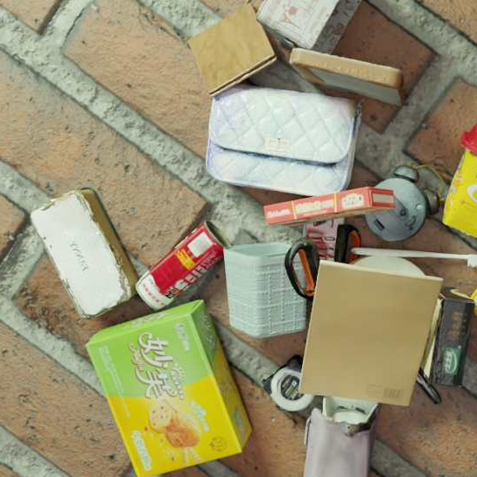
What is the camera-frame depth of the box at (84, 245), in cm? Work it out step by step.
Opposite edges: (57, 197), (113, 308)
Physical size across the view ≈ 17.1 cm
Size in the image = sqrt((113 - 57)^2 + (308 - 197)^2) = 124 px
Focal length ≈ 800 px
Depth = focal length * physical size / size in the image = 800 * 17.1 / 124 = 110.3 cm
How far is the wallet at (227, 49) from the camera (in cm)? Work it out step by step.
Opposite edges: (197, 67), (266, 32)
Physical size across the view ≈ 10.0 cm
Size in the image = sqrt((266 - 197)^2 + (67 - 32)^2) = 77 px
Depth = focal length * physical size / size in the image = 800 * 10.0 / 77 = 103.9 cm
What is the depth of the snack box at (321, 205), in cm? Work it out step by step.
Opposite edges: (264, 218), (394, 195)
Physical size across the view ≈ 16.7 cm
Size in the image = sqrt((394 - 264)^2 + (218 - 195)^2) = 132 px
Depth = focal length * physical size / size in the image = 800 * 16.7 / 132 = 101.2 cm
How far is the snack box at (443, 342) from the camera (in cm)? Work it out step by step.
Opposite edges: (457, 290), (438, 384)
Physical size across the view ≈ 12.4 cm
Size in the image = sqrt((457 - 438)^2 + (384 - 290)^2) = 96 px
Depth = focal length * physical size / size in the image = 800 * 12.4 / 96 = 103.3 cm
